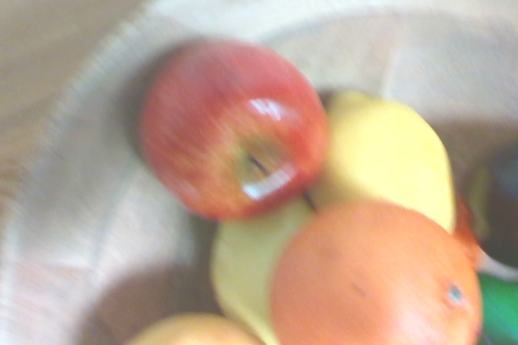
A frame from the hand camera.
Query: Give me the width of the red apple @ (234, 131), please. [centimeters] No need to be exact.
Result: about 8 centimeters
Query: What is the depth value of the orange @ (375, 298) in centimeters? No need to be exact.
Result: about 19 centimeters
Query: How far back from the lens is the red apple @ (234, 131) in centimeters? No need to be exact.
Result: about 21 centimeters
